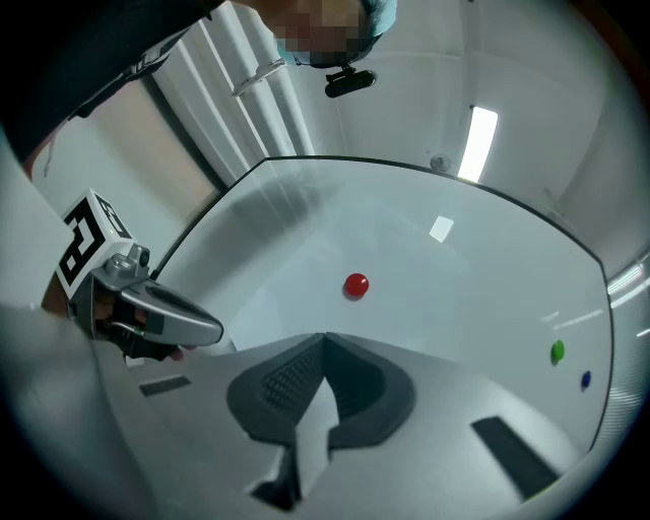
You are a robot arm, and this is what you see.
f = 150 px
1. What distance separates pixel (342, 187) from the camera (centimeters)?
31.1
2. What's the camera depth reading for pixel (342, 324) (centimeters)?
17.4
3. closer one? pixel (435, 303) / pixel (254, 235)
pixel (435, 303)
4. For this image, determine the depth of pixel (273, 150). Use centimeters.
81.4
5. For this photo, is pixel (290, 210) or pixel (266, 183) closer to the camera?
pixel (290, 210)
